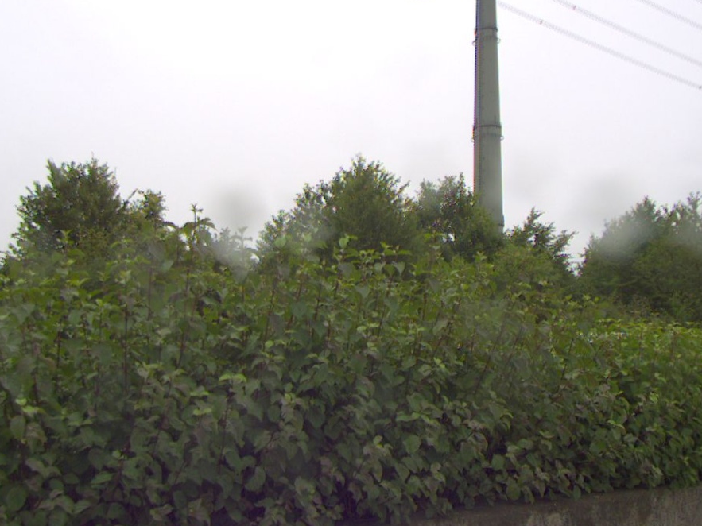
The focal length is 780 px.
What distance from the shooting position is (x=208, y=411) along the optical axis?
2.78m

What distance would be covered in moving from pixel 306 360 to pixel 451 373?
807mm

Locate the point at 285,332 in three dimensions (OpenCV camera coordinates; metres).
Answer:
(-0.24, 0.24, 2.79)

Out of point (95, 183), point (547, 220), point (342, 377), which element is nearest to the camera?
point (342, 377)

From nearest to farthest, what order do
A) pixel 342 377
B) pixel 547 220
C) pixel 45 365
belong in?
pixel 45 365, pixel 342 377, pixel 547 220

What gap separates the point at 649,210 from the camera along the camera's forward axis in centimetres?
5032

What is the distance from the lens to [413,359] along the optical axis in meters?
3.31

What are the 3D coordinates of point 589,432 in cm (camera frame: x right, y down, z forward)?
(94, 65, 320)

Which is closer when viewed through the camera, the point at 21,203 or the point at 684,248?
the point at 21,203

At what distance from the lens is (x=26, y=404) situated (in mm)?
2376

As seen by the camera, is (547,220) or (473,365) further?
(547,220)

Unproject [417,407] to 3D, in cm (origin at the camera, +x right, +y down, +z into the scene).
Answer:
(27, 57, 322)

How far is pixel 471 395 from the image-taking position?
3.12 meters

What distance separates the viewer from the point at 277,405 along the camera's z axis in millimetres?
2685

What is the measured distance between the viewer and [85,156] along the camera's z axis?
32.1 m

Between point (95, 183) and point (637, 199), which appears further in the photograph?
point (637, 199)

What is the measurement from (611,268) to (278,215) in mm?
25011

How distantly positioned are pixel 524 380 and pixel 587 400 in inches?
12.6

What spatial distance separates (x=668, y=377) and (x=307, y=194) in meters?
35.6

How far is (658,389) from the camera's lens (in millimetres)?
3803

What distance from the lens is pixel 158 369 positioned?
266cm

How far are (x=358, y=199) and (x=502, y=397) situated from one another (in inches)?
1068

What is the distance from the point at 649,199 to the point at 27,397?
51.4 metres
